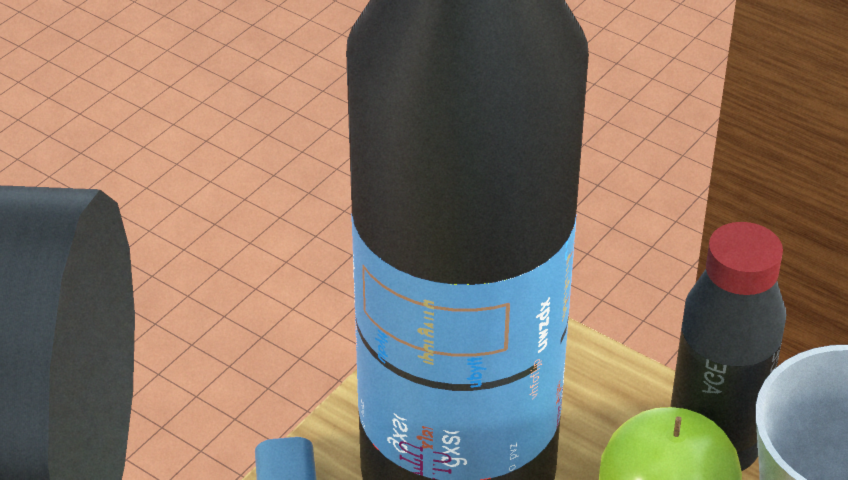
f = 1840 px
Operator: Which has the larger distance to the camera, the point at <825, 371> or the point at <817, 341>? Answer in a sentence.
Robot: The point at <817, 341> is further.
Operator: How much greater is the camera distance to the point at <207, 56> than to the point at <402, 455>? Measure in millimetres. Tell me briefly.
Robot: 1803 mm behind.
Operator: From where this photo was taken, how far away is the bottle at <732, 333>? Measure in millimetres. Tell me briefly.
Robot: Roughly 760 mm from the viewpoint.
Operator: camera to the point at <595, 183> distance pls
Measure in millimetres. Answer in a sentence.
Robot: It's roughly 2373 mm from the lens.
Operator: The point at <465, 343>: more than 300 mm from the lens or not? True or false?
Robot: true
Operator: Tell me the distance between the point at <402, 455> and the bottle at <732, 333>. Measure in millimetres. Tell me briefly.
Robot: About 146 mm, straight-line.
